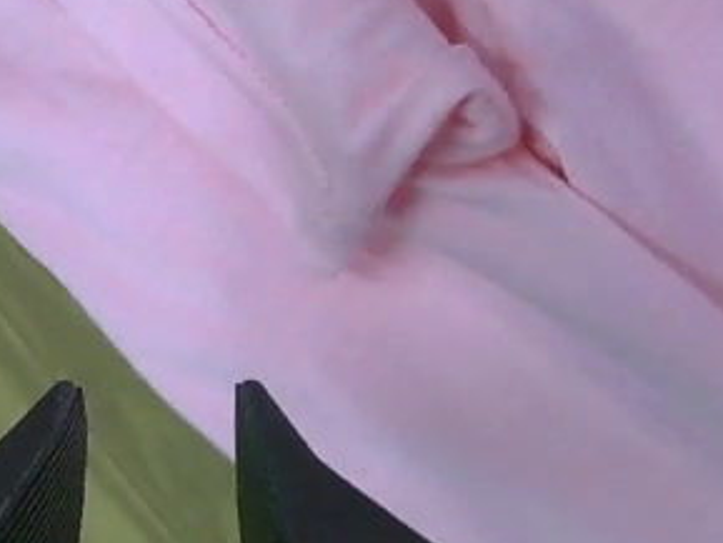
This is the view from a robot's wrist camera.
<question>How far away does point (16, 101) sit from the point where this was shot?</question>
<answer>9.0 inches.</answer>
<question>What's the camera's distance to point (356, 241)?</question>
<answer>7.9 inches.</answer>
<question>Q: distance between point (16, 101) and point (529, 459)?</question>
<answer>5.6 inches.</answer>
